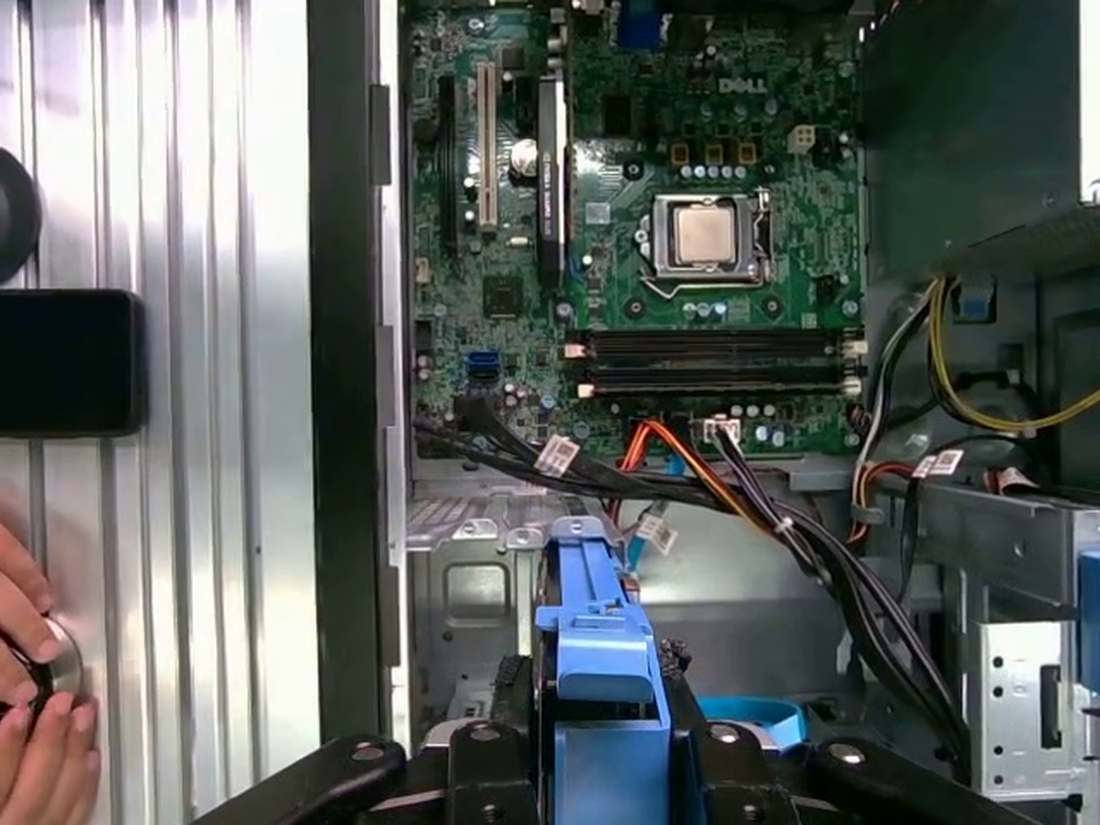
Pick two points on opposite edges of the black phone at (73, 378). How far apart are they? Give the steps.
Actual size ≈ 8.0 cm
Edge pixels: (73, 289), (73, 437)
Size in pixels = 437 − 289 = 148 px
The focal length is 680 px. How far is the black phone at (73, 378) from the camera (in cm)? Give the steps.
Depth = focal length × actual size / size in pixels = 680 × 8.0 / 148 = 36.8 cm
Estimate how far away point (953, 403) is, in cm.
34.1
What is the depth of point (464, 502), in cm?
33.9
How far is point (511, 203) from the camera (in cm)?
36.2
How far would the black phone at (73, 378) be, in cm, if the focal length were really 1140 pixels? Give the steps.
Depth = focal length × actual size / size in pixels = 1140 × 8.0 / 148 = 61.6 cm
